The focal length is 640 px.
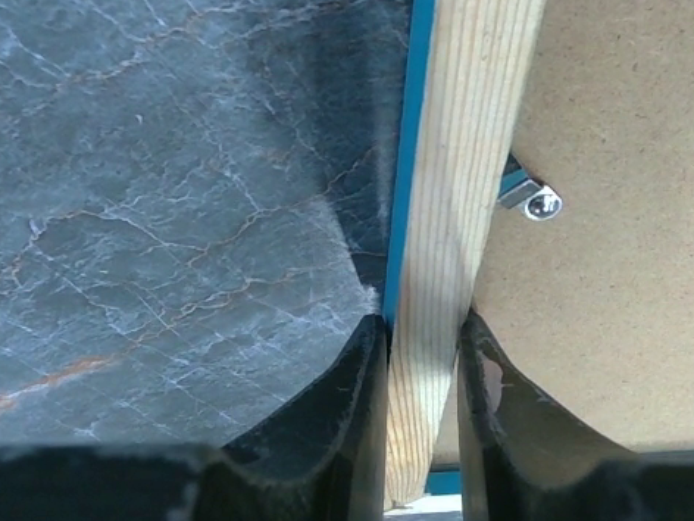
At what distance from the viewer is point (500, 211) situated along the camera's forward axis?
0.422 feet

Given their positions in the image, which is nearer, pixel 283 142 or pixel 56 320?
pixel 283 142

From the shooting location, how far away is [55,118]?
11.6 cm

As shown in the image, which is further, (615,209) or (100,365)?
(100,365)

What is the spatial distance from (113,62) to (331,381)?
0.205 feet

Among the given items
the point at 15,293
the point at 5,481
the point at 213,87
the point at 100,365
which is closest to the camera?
the point at 5,481

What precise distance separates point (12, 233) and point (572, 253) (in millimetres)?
118

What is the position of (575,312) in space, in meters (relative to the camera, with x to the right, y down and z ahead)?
(0.057, 0.013, 0.153)

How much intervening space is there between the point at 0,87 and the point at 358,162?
0.061 m

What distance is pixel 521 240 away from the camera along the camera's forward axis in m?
0.135

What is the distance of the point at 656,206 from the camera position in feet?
0.420

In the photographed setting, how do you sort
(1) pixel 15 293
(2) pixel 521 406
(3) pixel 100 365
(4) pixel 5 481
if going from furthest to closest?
1. (3) pixel 100 365
2. (1) pixel 15 293
3. (2) pixel 521 406
4. (4) pixel 5 481

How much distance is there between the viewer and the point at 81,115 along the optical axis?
0.116 m

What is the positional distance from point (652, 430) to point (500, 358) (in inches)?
4.73

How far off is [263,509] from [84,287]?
0.423ft

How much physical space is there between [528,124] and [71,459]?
9.8 centimetres

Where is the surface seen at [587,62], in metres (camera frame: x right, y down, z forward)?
(0.042, -0.034, 0.105)

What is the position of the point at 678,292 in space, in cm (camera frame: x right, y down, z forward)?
(8.2, 0.8, 14.8)

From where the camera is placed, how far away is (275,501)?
0.109 feet

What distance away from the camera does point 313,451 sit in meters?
0.077

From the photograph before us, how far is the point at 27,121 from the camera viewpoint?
0.117 m

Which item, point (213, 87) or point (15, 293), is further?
point (15, 293)

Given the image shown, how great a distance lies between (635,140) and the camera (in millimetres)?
116
